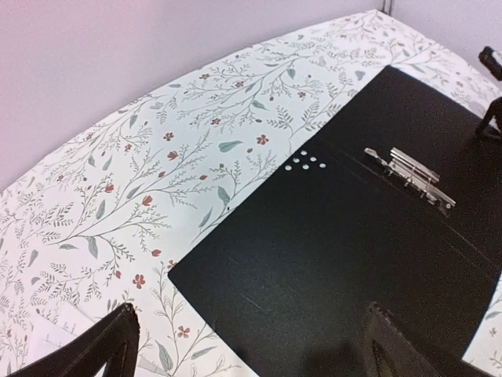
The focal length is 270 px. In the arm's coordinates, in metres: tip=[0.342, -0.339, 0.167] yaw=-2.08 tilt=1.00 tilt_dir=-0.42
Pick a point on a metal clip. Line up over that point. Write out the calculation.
Metal clip: at (419, 177)
Where the gripper would land: (271, 329)
Offset right in the image ≈ 0.190 m
Offset up in the image ≈ 0.156 m
Image right, in the arm's axes = (cos(yaw), sin(yaw)) = (cos(-2.08), sin(-2.08)) = (-0.487, -0.873)
Image up, in the arm's axes = (-sin(yaw), cos(yaw)) = (0.873, -0.487)
Move = offset right * image right + offset up * image up = 0.190 * (-0.487, -0.873) + 0.156 * (0.873, -0.487) = (0.044, -0.242) m
Goal = tip + move = (0.342, -0.339) + (0.044, -0.242) = (0.386, -0.581) m
Distance to move = sqrt(0.044^2 + (-0.242)^2) = 0.246 m
Already lined up (within 0.02 m)? 0.246 >= 0.02, so no
